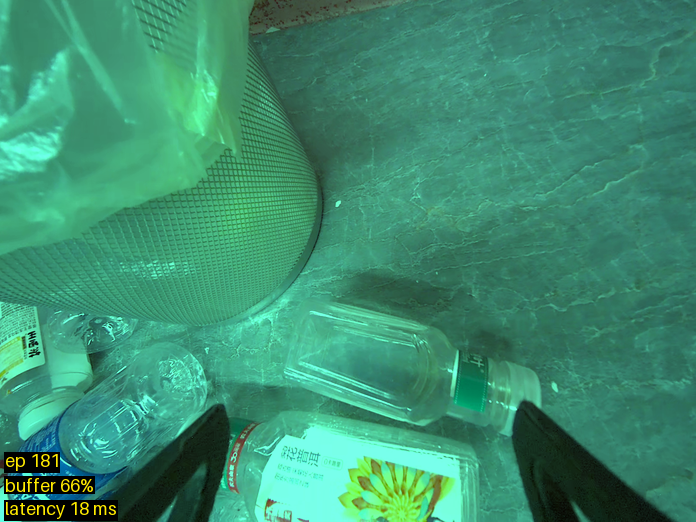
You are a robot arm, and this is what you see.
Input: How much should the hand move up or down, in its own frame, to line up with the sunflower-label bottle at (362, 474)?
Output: Down: 9.0 cm
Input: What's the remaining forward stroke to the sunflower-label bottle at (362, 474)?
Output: 3.3 cm
